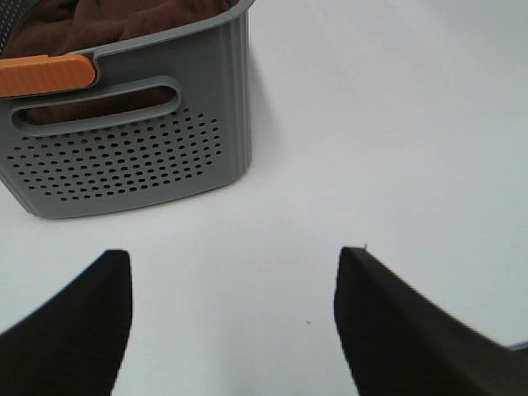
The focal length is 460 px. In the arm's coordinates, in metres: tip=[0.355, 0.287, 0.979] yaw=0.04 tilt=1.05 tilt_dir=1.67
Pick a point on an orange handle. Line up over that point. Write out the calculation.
Orange handle: at (40, 74)
Where the gripper would land: below the image
Gap right in the image ≈ -0.127 m
Gap up in the image ≈ 0.178 m
Image right, in the arm's axes = (cos(yaw), sin(yaw)) = (cos(0.04), sin(0.04)) = (0.999, 0.040)
Image up, in the arm's axes = (-sin(yaw), cos(yaw)) = (-0.040, 0.999)
Move = gap right * image right + gap up * image up = -0.127 * (0.999, 0.040) + 0.178 * (-0.040, 0.999) = (-0.134, 0.173) m
Goal = tip + move = (0.355, 0.287) + (-0.134, 0.173) = (0.221, 0.460) m
Distance to move = sqrt((-0.134)^2 + 0.173^2) = 0.219 m
Lined up before moving (within 0.02 m)? 0.219 >= 0.02, so no
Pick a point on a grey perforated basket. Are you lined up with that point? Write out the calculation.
Grey perforated basket: at (184, 147)
Where the gripper would land: below the image
Gap right in the image ≈ -0.053 m
Gap up in the image ≈ 0.205 m
Image right, in the arm's axes = (cos(yaw), sin(yaw)) = (cos(0.04), sin(0.04)) = (0.999, 0.040)
Image up, in the arm's axes = (-sin(yaw), cos(yaw)) = (-0.040, 0.999)
Move = gap right * image right + gap up * image up = -0.053 * (0.999, 0.040) + 0.205 * (-0.040, 0.999) = (-0.061, 0.203) m
Goal = tip + move = (0.355, 0.287) + (-0.061, 0.203) = (0.294, 0.490) m
Distance to move = sqrt((-0.061)^2 + 0.203^2) = 0.212 m
Lined up (within 0.02 m)? 0.212 >= 0.02, so no
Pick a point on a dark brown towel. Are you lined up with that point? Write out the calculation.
Dark brown towel: at (106, 22)
Where the gripper would land: below the image
Gap right in the image ≈ -0.117 m
Gap up in the image ≈ 0.298 m
Image right, in the arm's axes = (cos(yaw), sin(yaw)) = (cos(0.04), sin(0.04)) = (0.999, 0.040)
Image up, in the arm's axes = (-sin(yaw), cos(yaw)) = (-0.040, 0.999)
Move = gap right * image right + gap up * image up = -0.117 * (0.999, 0.040) + 0.298 * (-0.040, 0.999) = (-0.129, 0.293) m
Goal = tip + move = (0.355, 0.287) + (-0.129, 0.293) = (0.226, 0.580) m
Distance to move = sqrt((-0.129)^2 + 0.293^2) = 0.320 m
Lined up (within 0.02 m)? 0.320 >= 0.02, so no
